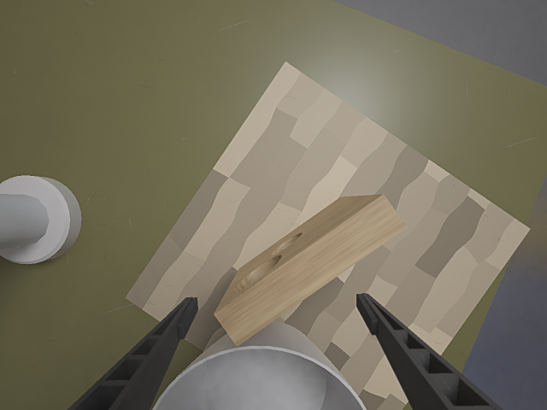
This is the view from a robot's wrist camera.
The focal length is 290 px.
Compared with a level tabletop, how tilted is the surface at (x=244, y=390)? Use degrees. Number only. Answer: 0
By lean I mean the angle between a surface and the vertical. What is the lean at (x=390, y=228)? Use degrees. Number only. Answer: 90
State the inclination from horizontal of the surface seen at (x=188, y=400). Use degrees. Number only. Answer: 76
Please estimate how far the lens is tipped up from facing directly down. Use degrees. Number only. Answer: 1
